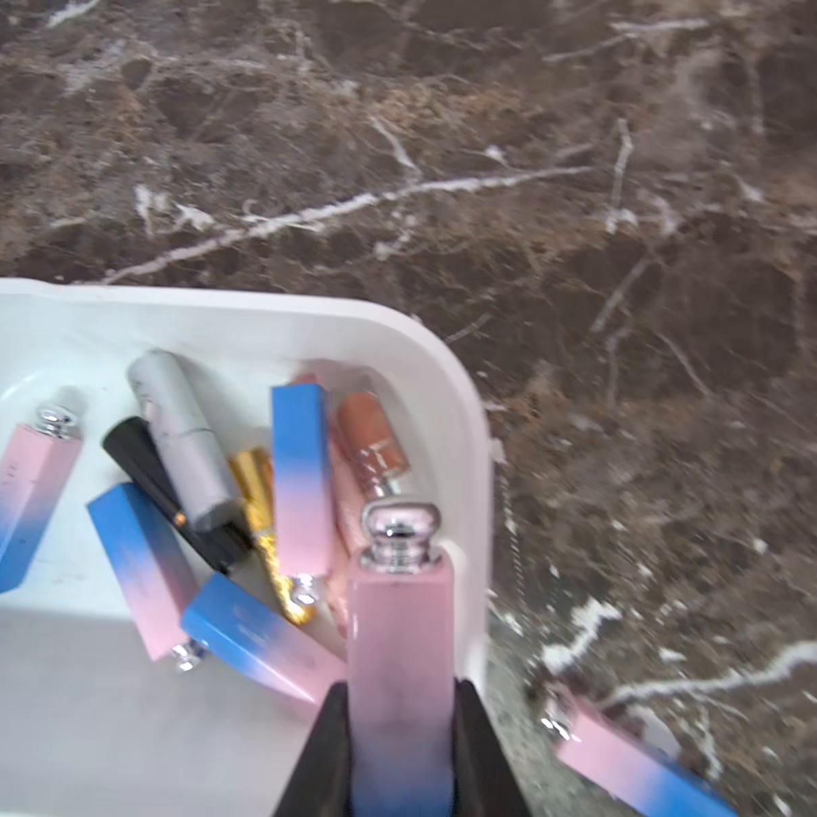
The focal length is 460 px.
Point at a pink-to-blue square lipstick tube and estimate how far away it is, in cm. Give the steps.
Position in the image: (149, 563)
Edges: (117, 485), (192, 666)
Span in the image = √((192 − 117)² + (666 − 485)²) = 196 px
Actual span ≈ 7.8 cm
Depth = focal length × actual span / span in the image = 460 × 7.8 / 196 = 18.3 cm
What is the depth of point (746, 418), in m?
0.210
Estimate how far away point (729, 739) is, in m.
0.198
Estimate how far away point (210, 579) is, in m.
0.187
